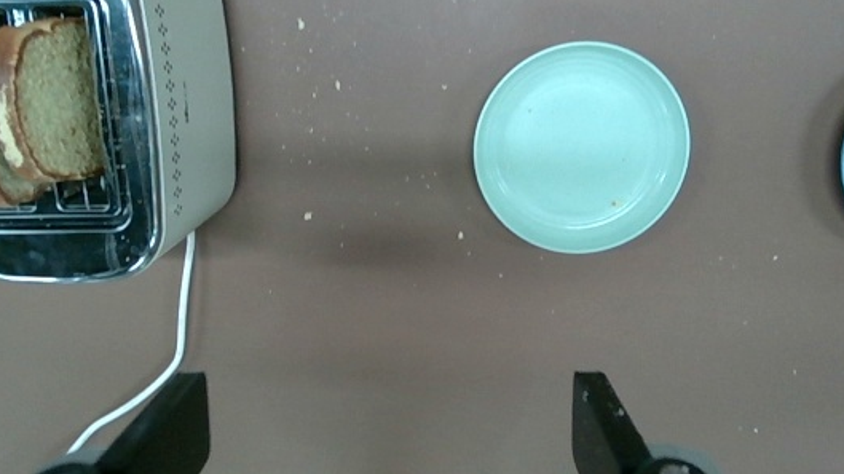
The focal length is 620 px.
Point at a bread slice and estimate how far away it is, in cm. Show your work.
Location: (40, 86)
Endpoints: (32, 20), (52, 179)
Apparent span = √((52 - 32)² + (179 - 20)²) = 160 px
Physical span ≈ 10.1 cm
Distance = focal length · physical span / apparent span = 620 · 10.1 / 160 = 39.1 cm
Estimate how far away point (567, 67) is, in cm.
56.9
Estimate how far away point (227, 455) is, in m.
0.67
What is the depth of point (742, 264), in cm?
61.1
